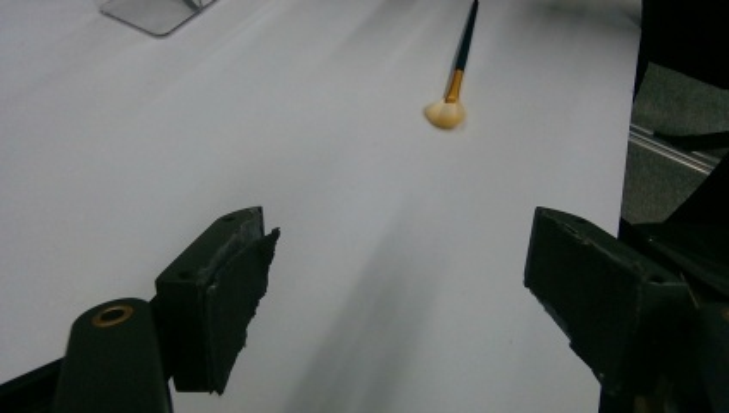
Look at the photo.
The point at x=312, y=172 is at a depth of 22 cm.
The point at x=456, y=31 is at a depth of 31 cm.
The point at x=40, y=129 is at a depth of 21 cm.
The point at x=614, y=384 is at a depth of 7 cm.
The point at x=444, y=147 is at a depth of 24 cm.
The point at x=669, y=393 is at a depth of 7 cm.
